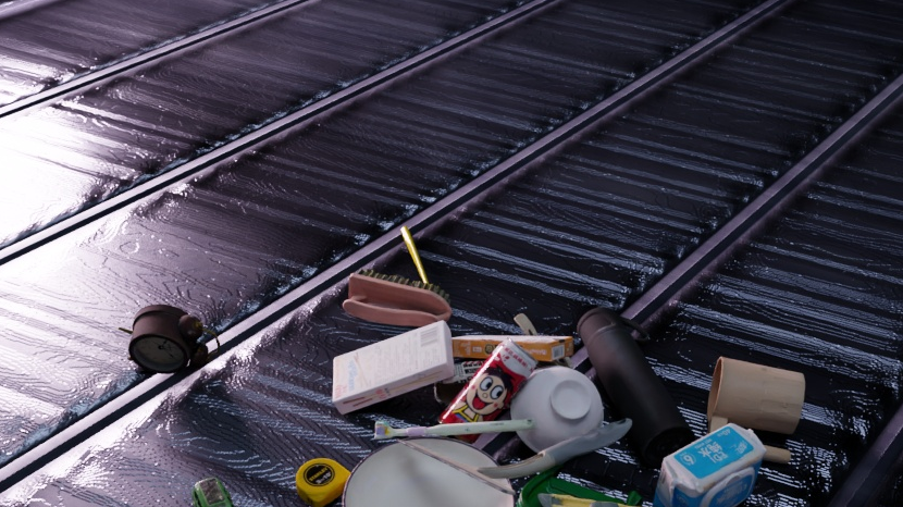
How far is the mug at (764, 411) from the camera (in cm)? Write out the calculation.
Opposite edges: (707, 400), (799, 419)
True span across the line of sight ≈ 11.7 cm
Span in pixels = √((799 − 707)² + (419 − 400)²) = 94 px
Focal length ≈ 1000 px
Depth = focal length × true span ÷ span in pixels = 1000 × 11.7 ÷ 94 = 124.5 cm
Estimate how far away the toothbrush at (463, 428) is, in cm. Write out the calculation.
Opposite edges: (374, 431), (530, 428)
True span across the line of sight ≈ 18.3 cm
Span in pixels = √((530 − 374)² + (431 − 428)²) = 156 px
Depth = focal length × true span ÷ span in pixels = 1000 × 18.3 ÷ 156 = 117.3 cm
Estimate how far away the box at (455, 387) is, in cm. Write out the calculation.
Opposite edges: (436, 401), (565, 359)
True span across the line of sight ≈ 17.2 cm
Span in pixels = √((565 − 436)² + (401 − 359)²) = 136 px
Depth = focal length × true span ÷ span in pixels = 1000 × 17.2 ÷ 136 = 126.5 cm
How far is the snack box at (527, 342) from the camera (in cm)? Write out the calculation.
Opposite edges: (452, 348), (574, 348)
True span across the line of sight ≈ 15.7 cm
Span in pixels = 574 − 452 = 122 px
Depth = focal length × true span ÷ span in pixels = 1000 × 15.7 ÷ 122 = 128.7 cm
